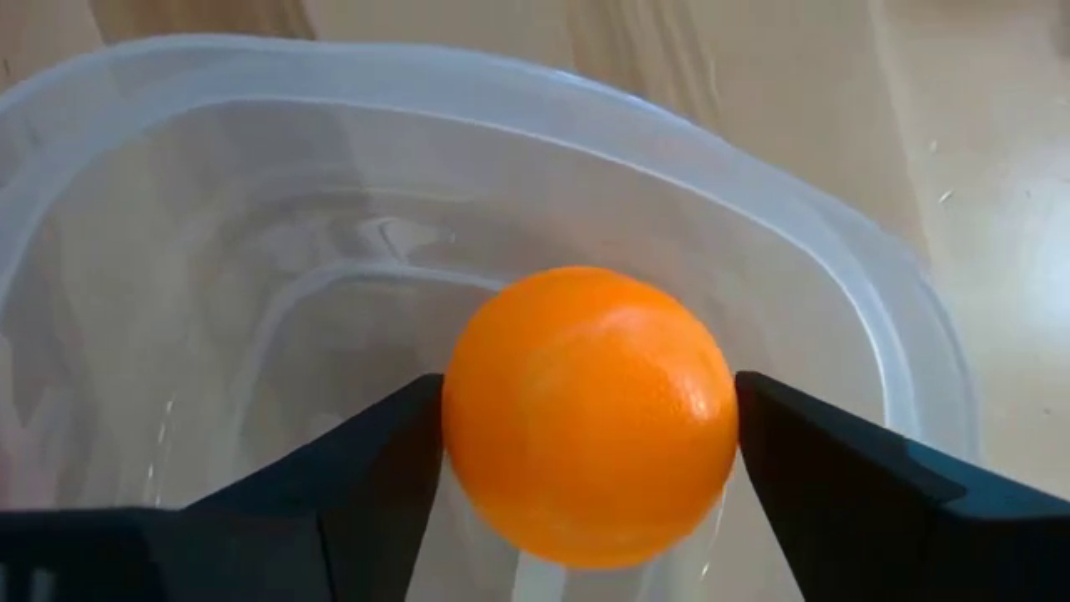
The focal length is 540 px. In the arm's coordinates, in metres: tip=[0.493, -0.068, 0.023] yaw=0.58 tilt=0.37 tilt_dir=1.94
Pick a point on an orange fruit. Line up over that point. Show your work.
Orange fruit: pixel (589, 392)
Going straight down, the gripper lands at: (597, 397)
Offset right in the picture ≈ -0.006 m
Offset up in the picture ≈ 0.006 m
Picture right, in the arm's axes = (cos(yaw), sin(yaw)) = (cos(0.58), sin(0.58)) = (0.836, 0.548)
Picture up, in the arm's axes = (-sin(yaw), cos(yaw)) = (-0.548, 0.836)
Move = offset right × picture right + offset up × picture up = -0.006 × (0.836, 0.548) + 0.006 × (-0.548, 0.836) = (-0.008, 0.002) m
New position = tip + move = (0.493, -0.068) + (-0.008, 0.002) = (0.485, -0.066) m
Distance to move = √((-0.008)² + 0.002²) = 0.008 m
Lined up to begin with (within 0.02 m)? 0.008 < 0.02, so yes
